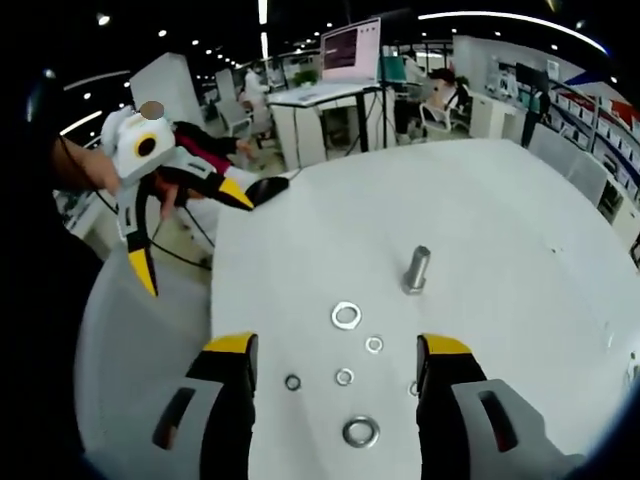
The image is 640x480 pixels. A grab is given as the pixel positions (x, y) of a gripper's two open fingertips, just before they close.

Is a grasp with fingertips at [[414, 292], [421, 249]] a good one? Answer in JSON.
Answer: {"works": true}

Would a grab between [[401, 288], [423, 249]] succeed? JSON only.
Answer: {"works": true}

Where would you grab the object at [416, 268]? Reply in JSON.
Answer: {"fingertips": [[402, 254], [430, 287]]}

